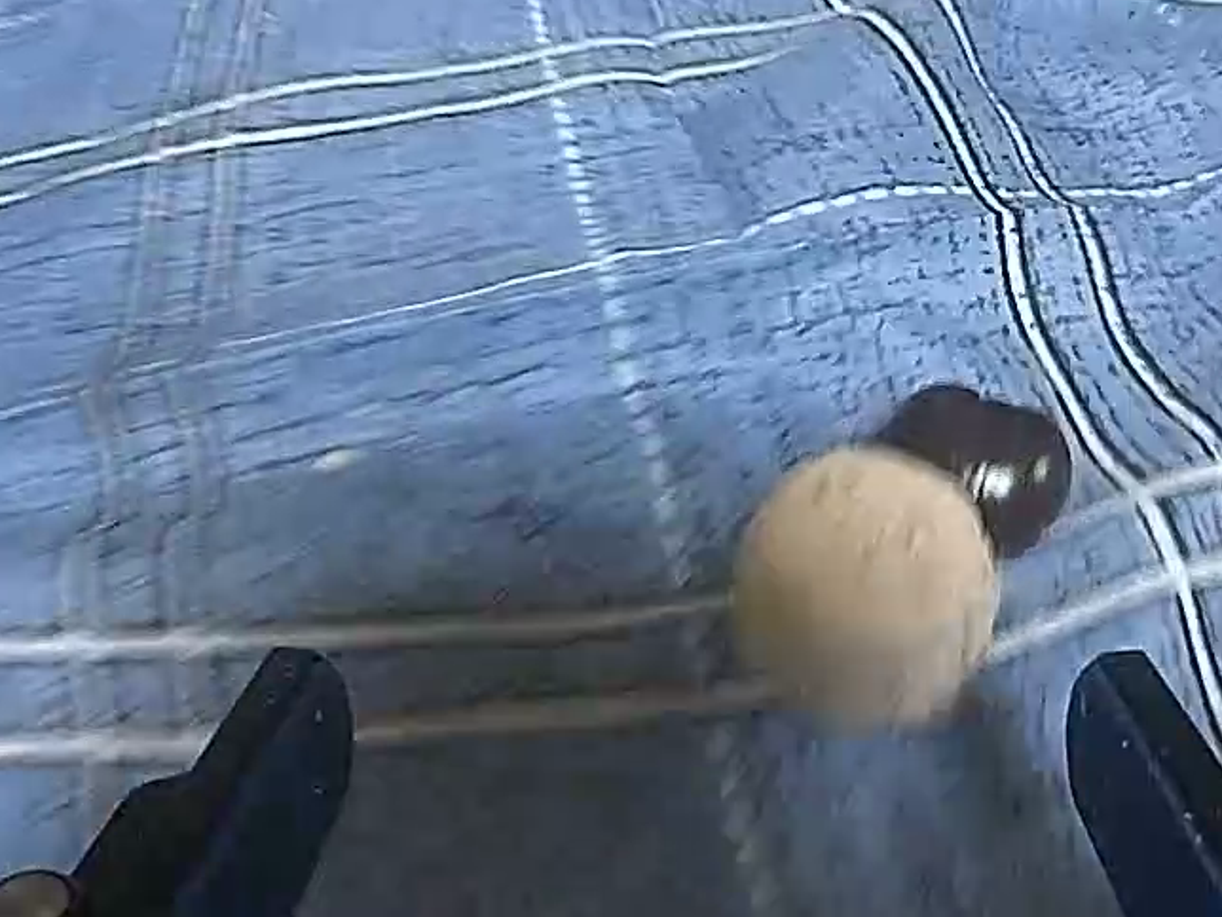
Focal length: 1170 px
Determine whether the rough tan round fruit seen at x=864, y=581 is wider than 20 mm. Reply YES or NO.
YES.
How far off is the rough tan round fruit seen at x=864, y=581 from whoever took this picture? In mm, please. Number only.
136
